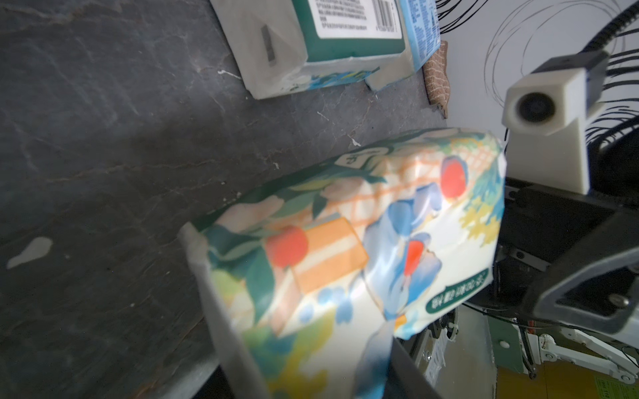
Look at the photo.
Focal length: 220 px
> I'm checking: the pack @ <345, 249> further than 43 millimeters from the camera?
yes
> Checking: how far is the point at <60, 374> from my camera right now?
78 millimeters
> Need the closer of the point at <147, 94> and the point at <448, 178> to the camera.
the point at <448, 178>
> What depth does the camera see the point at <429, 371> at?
299 millimeters
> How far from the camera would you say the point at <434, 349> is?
320 millimeters
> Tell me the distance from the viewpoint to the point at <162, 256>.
104 millimeters
